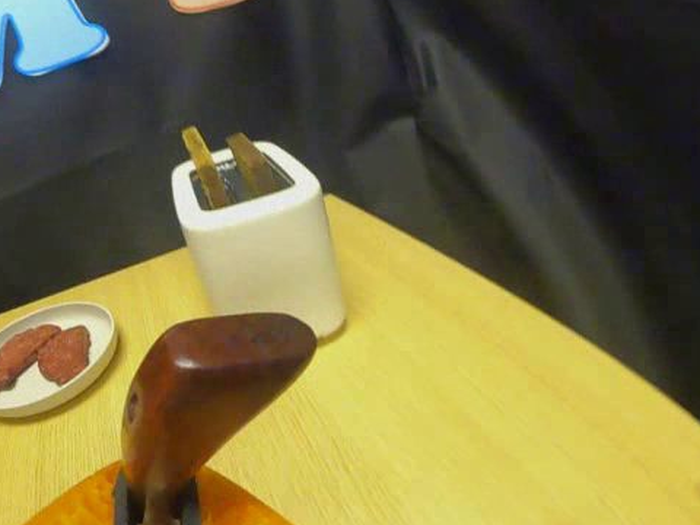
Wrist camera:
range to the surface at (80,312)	500 millimeters
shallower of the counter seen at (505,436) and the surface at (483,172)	The counter seen at (505,436)
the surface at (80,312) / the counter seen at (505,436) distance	493 millimeters
